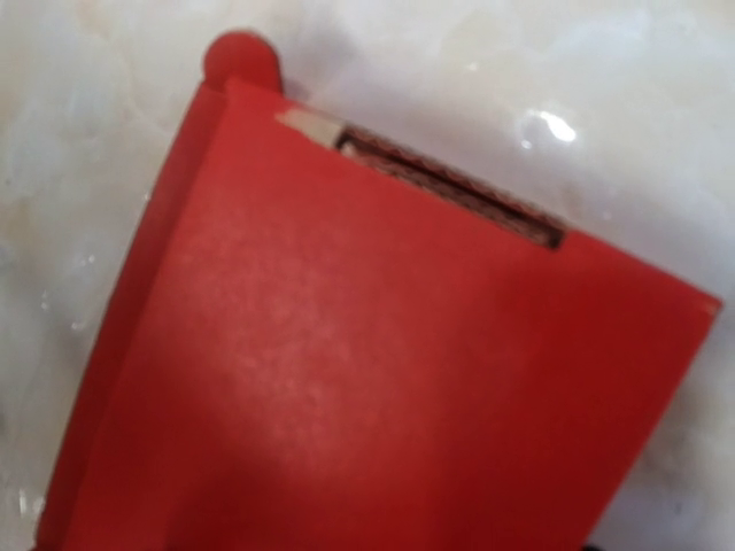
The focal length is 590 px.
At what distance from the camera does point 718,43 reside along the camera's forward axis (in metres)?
0.086

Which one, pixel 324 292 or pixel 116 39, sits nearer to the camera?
pixel 324 292

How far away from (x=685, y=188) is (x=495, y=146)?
0.108 feet

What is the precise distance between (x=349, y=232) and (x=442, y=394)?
0.083 ft

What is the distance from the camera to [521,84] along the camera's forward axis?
0.098 metres

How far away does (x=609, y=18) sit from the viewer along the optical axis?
9.3 cm

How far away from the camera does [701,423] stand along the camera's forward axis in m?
0.088

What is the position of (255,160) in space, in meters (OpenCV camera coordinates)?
(-0.016, -0.017, 0.085)

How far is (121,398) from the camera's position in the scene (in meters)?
0.095

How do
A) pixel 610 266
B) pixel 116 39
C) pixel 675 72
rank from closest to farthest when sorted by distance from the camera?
pixel 610 266 → pixel 675 72 → pixel 116 39

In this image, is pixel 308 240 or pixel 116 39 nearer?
pixel 308 240

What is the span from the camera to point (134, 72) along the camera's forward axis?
12.8 cm

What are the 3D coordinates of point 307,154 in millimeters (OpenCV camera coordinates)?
(-8, -17, 83)

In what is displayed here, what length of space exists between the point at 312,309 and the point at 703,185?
6.6cm

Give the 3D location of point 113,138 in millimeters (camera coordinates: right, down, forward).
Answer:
(-59, -33, 130)

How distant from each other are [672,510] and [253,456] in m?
0.071

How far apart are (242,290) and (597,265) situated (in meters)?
0.050

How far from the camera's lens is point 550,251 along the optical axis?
7.1 cm

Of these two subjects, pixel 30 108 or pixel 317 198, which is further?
pixel 30 108

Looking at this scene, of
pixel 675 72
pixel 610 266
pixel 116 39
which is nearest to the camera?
pixel 610 266

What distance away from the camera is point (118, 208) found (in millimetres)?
129

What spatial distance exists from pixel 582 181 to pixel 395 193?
0.037 metres

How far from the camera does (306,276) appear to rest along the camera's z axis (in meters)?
0.083
